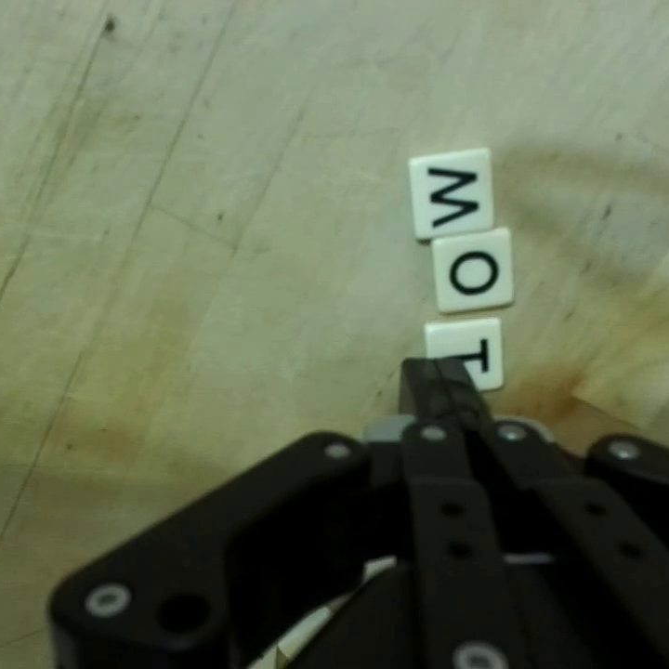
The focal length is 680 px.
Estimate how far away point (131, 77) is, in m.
0.152
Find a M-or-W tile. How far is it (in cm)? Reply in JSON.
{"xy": [452, 194], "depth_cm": 15.9}
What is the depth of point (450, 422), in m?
0.136
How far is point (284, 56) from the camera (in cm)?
15.1
